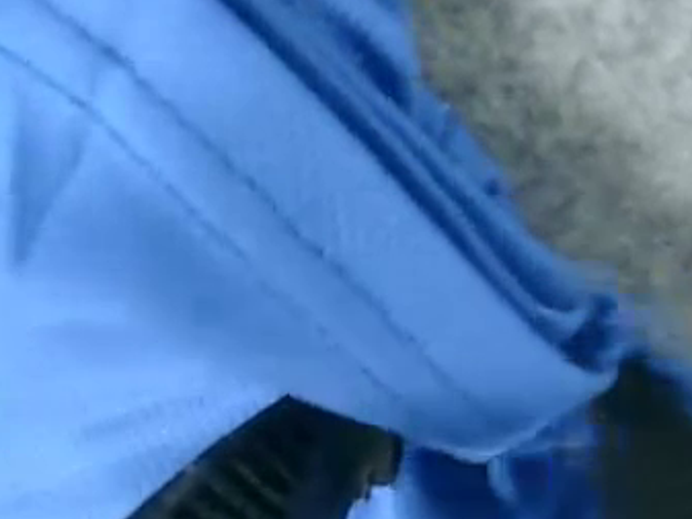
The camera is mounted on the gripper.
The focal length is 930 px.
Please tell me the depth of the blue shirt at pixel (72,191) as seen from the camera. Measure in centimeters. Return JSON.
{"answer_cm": 11.6}

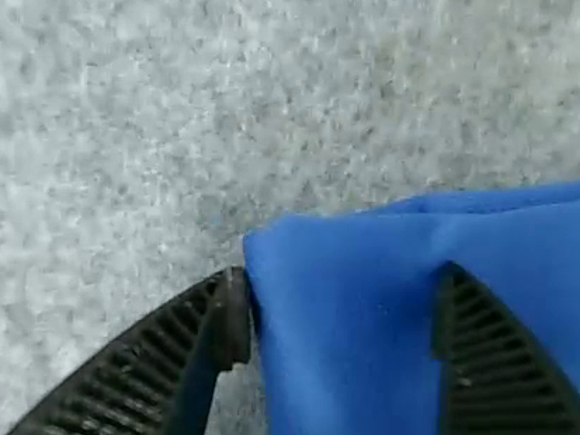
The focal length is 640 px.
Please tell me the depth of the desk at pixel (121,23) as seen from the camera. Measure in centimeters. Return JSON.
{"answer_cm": 11.7}

